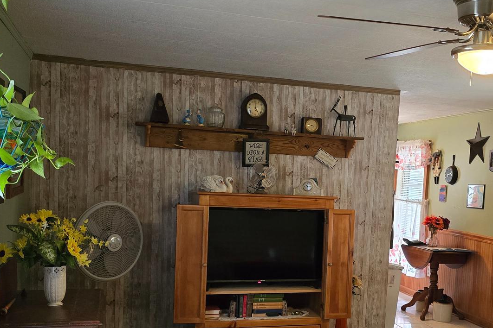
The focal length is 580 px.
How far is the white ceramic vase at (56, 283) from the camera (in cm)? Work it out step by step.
Opposite edges: (55, 266), (55, 306)
Actual size ~ 19.7 cm
Size in pixels = 306 - 266 = 40 px
Depth = focal length * actual size / size in pixels = 580 * 19.7 / 40 = 285.6 cm
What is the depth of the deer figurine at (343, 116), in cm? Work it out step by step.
Opposite edges: (341, 96), (346, 135)
Actual size ~ 32.8 cm
Size in pixels = sqrt((346 - 341)**2 + (135 - 96)**2) = 39 px
Depth = focal length * actual size / size in pixels = 580 * 32.8 / 39 = 487.8 cm
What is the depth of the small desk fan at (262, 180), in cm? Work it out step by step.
Opposite edges: (260, 164), (260, 193)
Actual size ~ 22.8 cm
Size in pixels = 193 - 164 = 29 px
Depth = focal length * actual size / size in pixels = 580 * 22.8 / 29 = 456.0 cm
